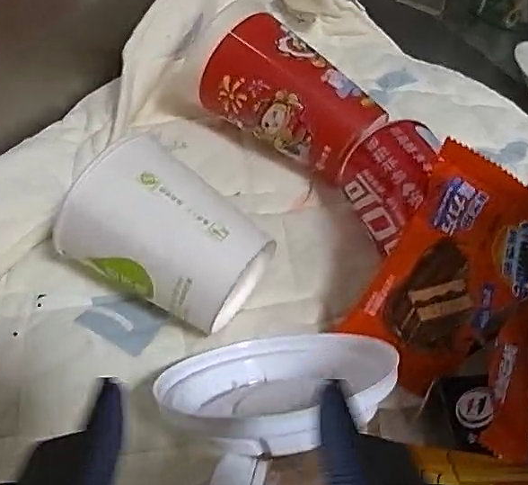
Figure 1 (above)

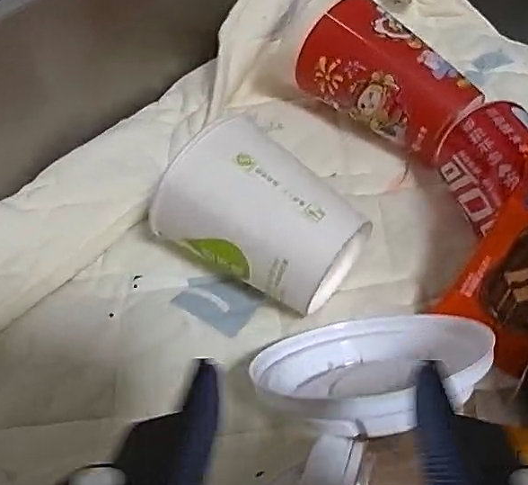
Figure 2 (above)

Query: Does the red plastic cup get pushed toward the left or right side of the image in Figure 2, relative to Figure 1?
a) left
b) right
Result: b
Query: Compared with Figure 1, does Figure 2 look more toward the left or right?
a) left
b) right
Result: a
